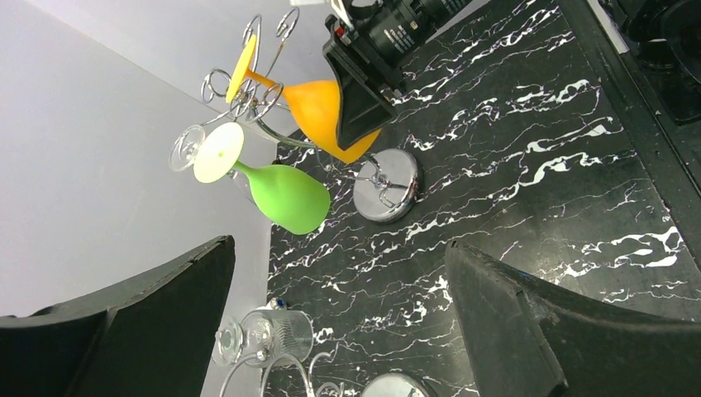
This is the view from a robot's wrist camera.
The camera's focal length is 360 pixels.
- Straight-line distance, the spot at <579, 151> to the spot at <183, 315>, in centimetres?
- around 51.9 centimeters
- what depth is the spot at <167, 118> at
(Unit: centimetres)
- around 78.3 centimeters
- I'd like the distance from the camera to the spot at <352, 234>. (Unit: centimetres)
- around 69.1 centimeters
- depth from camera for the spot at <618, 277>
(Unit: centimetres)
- around 39.3 centimeters
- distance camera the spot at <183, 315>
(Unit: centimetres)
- around 10.3 centimeters
